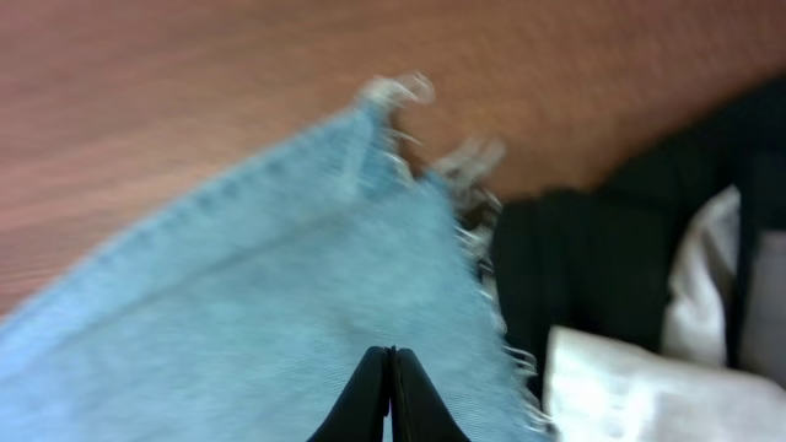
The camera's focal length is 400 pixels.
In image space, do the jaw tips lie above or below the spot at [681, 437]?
above
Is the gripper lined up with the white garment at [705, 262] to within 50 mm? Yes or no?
no
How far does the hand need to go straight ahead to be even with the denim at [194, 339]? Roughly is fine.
~79 mm
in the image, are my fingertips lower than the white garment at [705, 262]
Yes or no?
yes
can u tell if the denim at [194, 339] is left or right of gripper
left
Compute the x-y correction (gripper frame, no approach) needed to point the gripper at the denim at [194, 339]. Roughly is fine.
left by 95 mm; down by 62 mm
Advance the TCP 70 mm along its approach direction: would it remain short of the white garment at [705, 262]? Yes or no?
no
